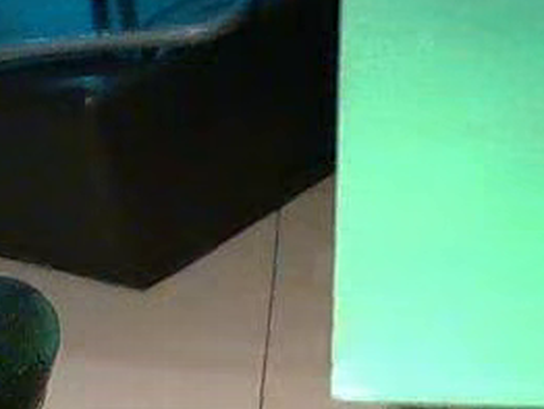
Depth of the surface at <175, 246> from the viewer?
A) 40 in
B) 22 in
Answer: A
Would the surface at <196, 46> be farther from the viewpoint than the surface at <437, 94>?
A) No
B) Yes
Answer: B
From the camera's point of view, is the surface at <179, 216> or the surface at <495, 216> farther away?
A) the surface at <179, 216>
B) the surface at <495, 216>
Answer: A
